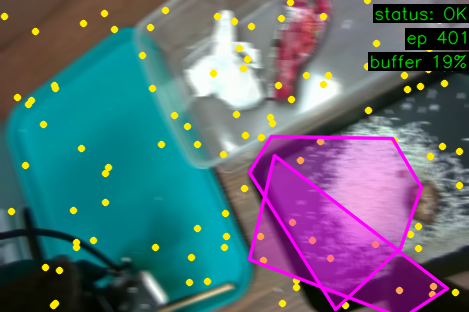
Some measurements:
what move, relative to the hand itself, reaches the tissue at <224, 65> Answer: left 0.3 in / up 0.2 in / forward 12.9 in
